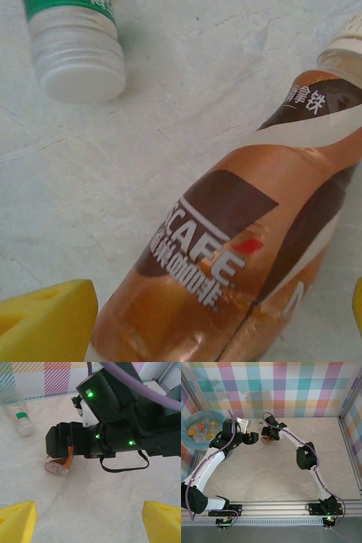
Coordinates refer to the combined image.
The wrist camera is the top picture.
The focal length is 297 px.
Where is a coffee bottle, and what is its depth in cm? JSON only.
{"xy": [260, 218], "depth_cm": 8.9}
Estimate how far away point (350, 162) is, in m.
0.096
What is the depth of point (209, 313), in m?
0.087
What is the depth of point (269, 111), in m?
0.140
